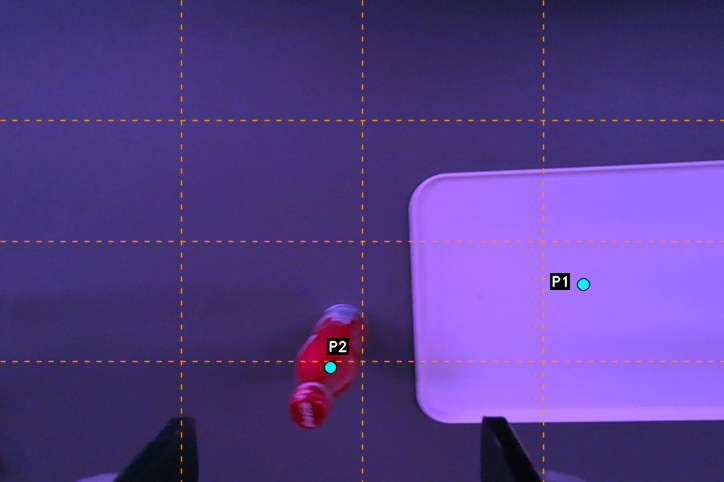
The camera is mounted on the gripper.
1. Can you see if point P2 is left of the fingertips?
Yes
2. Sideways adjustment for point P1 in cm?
Roughly 23 centimeters to the right for point P1.
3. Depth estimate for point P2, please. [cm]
It's 40 centimeters away.
